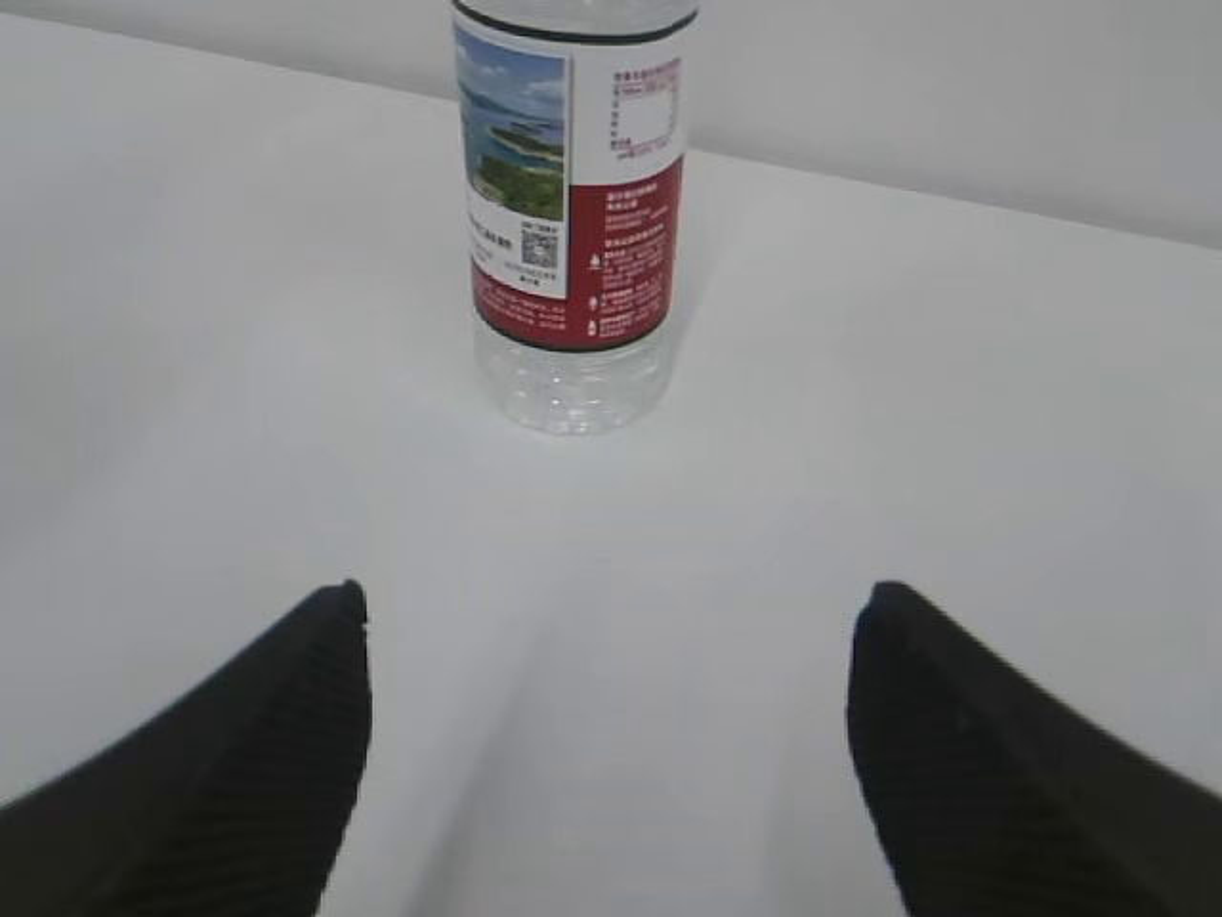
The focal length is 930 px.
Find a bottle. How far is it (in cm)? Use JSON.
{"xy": [569, 85], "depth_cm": 22.3}
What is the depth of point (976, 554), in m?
0.267
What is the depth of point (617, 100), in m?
0.227
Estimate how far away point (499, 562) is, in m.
0.257
